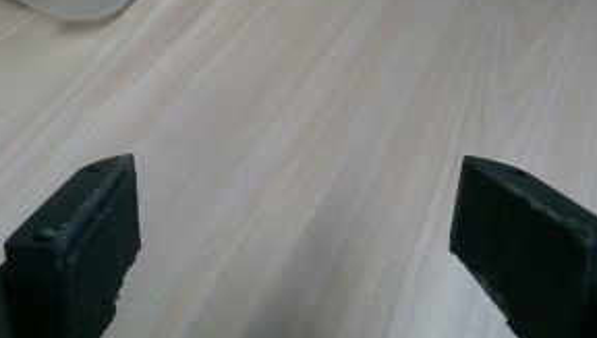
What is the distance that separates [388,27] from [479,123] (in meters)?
0.062

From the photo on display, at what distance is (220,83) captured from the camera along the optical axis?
182mm

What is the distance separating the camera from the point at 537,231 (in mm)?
78

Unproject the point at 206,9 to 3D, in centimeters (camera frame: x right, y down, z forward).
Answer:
(-4.3, -7.3, 20.2)

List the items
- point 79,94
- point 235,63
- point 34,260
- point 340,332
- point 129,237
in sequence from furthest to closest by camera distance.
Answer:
point 235,63, point 79,94, point 340,332, point 129,237, point 34,260

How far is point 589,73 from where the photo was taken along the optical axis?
22.3cm

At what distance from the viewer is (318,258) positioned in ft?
0.499

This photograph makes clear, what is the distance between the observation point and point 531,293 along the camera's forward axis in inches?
3.14

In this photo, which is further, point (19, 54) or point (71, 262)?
point (19, 54)

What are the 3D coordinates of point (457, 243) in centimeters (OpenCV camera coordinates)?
(3.3, 1.6, 10.0)

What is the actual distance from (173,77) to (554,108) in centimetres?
16.6

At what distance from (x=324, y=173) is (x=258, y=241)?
3.7 centimetres

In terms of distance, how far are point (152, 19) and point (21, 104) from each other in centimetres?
6.7

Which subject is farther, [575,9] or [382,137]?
[575,9]

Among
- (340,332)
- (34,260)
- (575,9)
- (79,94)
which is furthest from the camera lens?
(575,9)

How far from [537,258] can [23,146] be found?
0.517ft

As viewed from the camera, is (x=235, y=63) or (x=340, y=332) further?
(x=235, y=63)

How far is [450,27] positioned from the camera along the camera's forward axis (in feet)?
0.734

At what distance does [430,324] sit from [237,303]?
61 millimetres

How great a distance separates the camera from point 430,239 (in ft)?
0.535

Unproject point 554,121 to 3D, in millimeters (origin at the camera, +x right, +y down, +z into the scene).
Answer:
(110, -21, 204)

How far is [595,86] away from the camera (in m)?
0.220

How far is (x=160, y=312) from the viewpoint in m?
0.134
